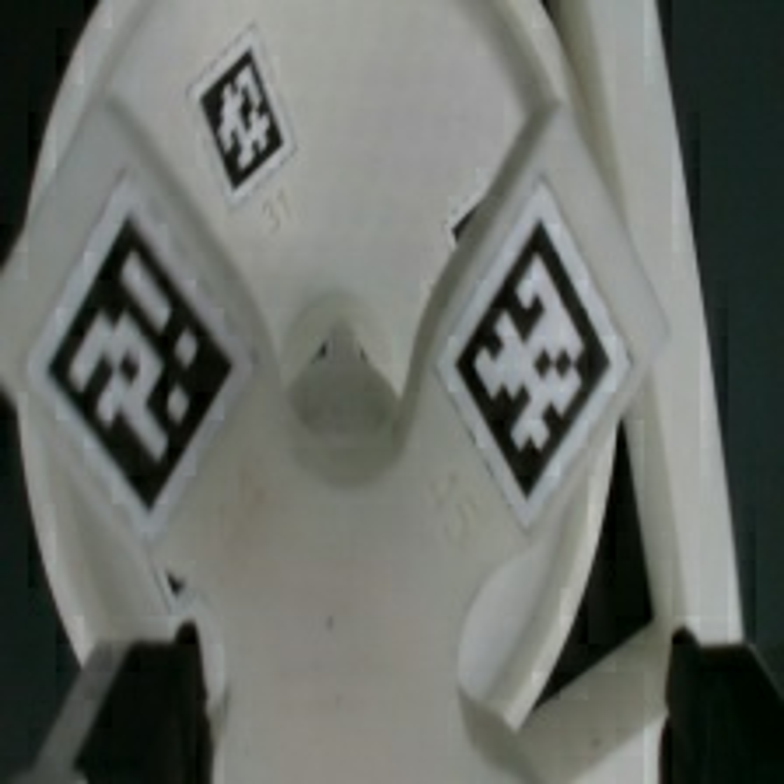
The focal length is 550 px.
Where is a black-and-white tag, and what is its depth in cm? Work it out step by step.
Pixel: (537, 355)
Endpoints: (463, 312), (607, 399)
Apparent span = sqrt((607 - 463)**2 + (399 - 312)**2) = 168 px
True span ~ 2.7 cm
Distance from the camera = focal length * true span / apparent span = 550 * 2.7 / 168 = 8.8 cm
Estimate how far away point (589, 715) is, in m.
0.22
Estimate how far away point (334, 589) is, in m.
0.09
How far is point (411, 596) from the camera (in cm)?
10.0
